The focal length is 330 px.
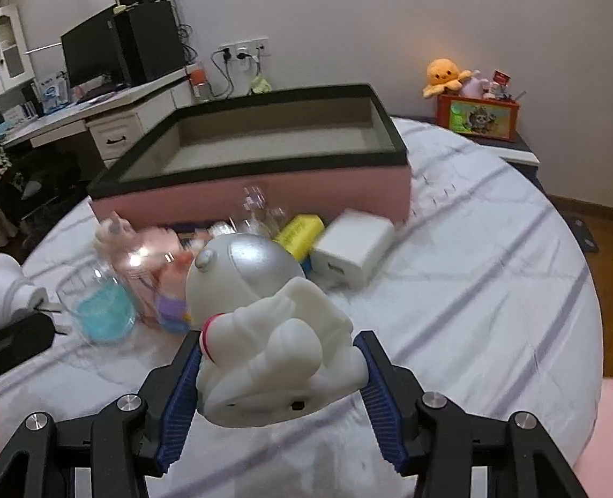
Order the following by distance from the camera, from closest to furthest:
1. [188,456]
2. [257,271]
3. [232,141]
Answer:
[257,271] < [188,456] < [232,141]

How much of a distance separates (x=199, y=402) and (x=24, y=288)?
101 mm

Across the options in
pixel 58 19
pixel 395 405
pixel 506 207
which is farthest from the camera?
pixel 58 19

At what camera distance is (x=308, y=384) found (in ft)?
0.263

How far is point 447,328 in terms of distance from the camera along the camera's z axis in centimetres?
17.3

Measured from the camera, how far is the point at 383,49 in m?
1.193

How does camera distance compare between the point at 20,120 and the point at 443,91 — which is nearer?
the point at 443,91

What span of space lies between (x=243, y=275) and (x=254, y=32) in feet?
5.039

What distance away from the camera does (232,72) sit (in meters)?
1.393

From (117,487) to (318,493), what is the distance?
0.335 ft

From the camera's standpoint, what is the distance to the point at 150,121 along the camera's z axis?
3.760ft

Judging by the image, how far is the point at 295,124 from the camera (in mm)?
437

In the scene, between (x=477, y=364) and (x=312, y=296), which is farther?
(x=477, y=364)

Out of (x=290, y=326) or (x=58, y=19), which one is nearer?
(x=290, y=326)

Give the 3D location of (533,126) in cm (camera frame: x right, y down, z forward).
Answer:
(106.4, -56.5, 118.8)

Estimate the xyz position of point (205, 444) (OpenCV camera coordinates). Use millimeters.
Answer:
(-47, 95, 135)

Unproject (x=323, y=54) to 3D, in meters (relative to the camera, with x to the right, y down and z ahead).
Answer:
(0.089, -0.850, 1.269)

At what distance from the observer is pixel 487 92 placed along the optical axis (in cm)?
110.7

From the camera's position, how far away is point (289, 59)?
1.317 metres

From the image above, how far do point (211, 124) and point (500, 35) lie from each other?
1321 mm

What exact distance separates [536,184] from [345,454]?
4.277 ft

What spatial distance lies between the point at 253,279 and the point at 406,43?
1434 millimetres

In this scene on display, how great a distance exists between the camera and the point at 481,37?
103.0 cm
